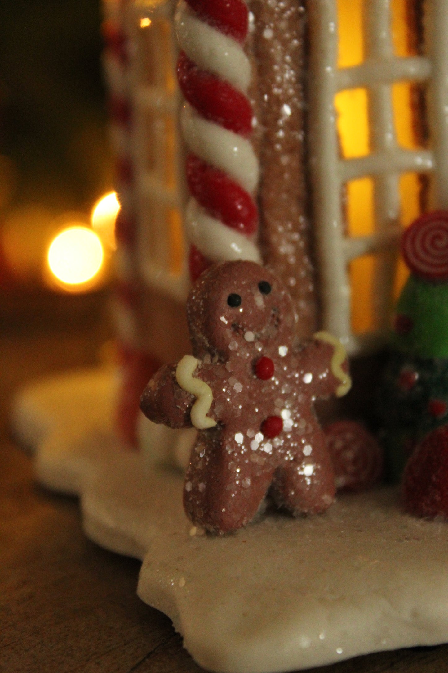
Looking at the picture, what's the actual width of the gingerbread man figurine seen at x=250, y=400 (metres)? Reply in plain English. Close to 0.034 m.
How far off is the gingerbread man figurine seen at x=250, y=400 from whoever took this picture (metres)? Reply in plain English. Estimated at 0.177 m.
